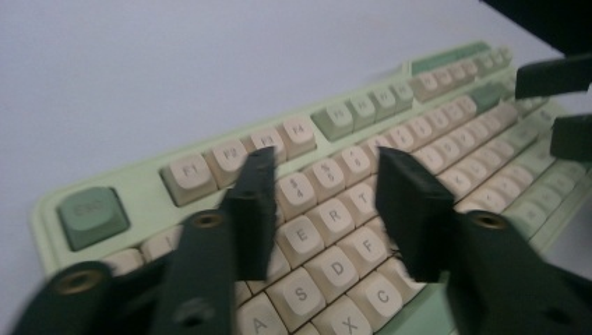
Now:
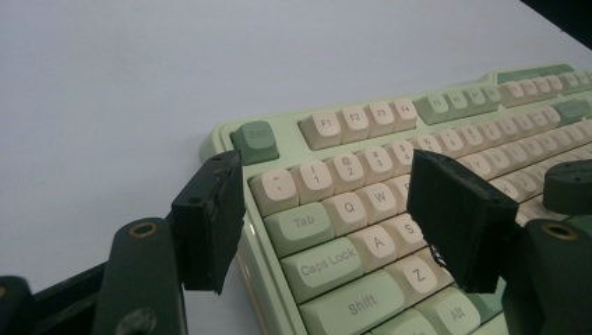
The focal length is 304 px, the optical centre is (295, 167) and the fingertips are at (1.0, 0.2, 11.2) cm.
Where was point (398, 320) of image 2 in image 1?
out of view
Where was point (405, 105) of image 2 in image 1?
[298, 124]
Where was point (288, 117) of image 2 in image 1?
[137, 170]
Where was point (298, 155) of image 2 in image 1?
[158, 217]
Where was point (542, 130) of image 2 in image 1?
[458, 124]
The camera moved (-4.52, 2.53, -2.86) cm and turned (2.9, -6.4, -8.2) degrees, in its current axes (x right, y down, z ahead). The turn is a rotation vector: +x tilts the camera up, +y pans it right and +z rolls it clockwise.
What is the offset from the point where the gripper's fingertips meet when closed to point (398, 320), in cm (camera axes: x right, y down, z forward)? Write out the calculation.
Same point in image 1: out of view, so can't triangulate
Estimated depth ≈ 11.7 cm
Right of the camera = (x − centre x) × depth / focal length = (398 − 295) × 11.7 / 304 = 4.0 cm
Down from the camera = (y − centre y) × depth / focal length = (320 − 167) × 11.7 / 304 = 5.9 cm
From the fingertips = (right, down, depth) − fingertips = (4.0, 5.9, 11.7) − (1.0, 0.2, 11.2) = (3.0, 5.7, 0.5) cm
If I closed now, would that point be between the fingertips? no
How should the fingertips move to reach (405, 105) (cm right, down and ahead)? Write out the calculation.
Same point in image 1: (298, 124)
Lens distortion: small
Corrected for the turn = (298, 124) rotated by (-2.9, 6.4, 8.2) degrees = (337, 143)
Parallax in x = 337 − 405 = -68 px
Pixels from centre = 337 − 295 = 42 px
Depth = (focal length × move right − pixels from centre × move ahead) / parallax = (304 × (-4.52) − 42 × (-2.86)) / (-68) = (-1374.08 − (-120.12)) / (-68) = -1253.96 / (-68) = 18.4 cm
Right of the camera = (x − centre x) × depth / focal length = (405 − 295) × 18.4 / 304 = 6.7 cm
Down from the camera = (y − centre y) × depth / focal length = (105 − 167) × 18.4 / 304 = -3.8 cm
From the fingertips = (right, down, depth) − fingertips = (6.7, -3.8, 18.4) − (1.0, 0.2, 11.2) = (5.7, -4.0, 7.2) cm
If I closed now, would that point be between the fingertips? no
